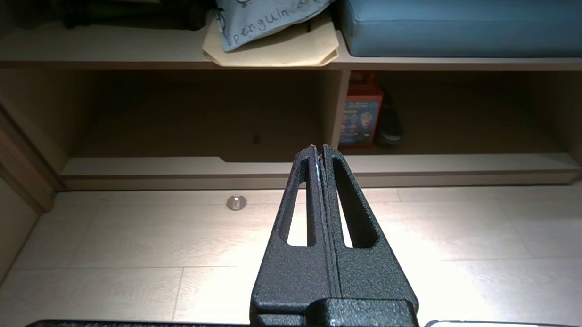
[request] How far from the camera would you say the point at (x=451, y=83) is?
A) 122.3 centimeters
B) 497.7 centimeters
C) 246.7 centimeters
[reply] A
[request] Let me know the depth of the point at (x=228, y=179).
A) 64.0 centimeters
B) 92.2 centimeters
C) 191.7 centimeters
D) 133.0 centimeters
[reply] B
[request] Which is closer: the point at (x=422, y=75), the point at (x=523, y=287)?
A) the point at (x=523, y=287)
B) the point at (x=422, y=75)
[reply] A
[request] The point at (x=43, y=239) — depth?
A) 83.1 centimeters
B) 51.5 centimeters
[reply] A
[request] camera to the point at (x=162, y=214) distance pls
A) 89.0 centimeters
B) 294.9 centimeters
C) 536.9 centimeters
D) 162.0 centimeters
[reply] A
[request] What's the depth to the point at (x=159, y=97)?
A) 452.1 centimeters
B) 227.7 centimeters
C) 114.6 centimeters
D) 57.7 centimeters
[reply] C
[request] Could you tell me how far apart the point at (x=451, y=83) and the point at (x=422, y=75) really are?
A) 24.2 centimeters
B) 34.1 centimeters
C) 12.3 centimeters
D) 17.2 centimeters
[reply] C
